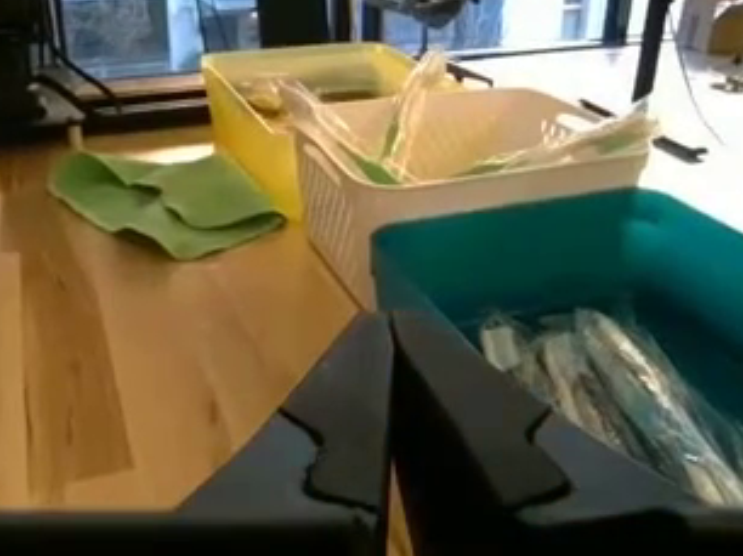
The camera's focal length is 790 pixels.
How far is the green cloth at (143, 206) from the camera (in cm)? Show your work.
Real span ≈ 15.4 cm
Endpoints: (68, 205), (272, 208)
Apparent span = √((272 - 68)² + (208 - 205)²) = 204 px
Distance from the camera = focal length · real span / apparent span = 790 · 15.4 / 204 = 59.6 cm
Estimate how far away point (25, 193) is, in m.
0.608
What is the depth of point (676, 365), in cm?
40.1
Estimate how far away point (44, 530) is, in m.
0.034
